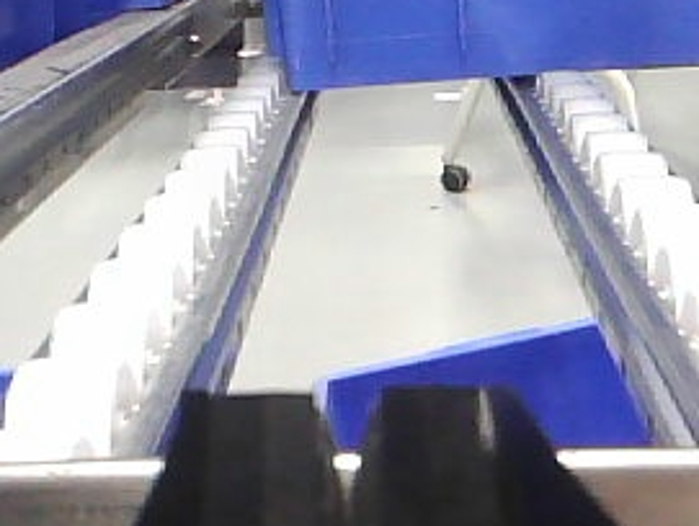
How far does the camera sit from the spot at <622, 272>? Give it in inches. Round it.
~16in.
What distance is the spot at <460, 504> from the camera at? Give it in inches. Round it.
~4in.
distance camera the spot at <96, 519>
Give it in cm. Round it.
~20cm.
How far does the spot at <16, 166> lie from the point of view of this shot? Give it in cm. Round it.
~48cm.
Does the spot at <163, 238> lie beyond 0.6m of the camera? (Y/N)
N.
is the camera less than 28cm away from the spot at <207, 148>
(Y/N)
N.
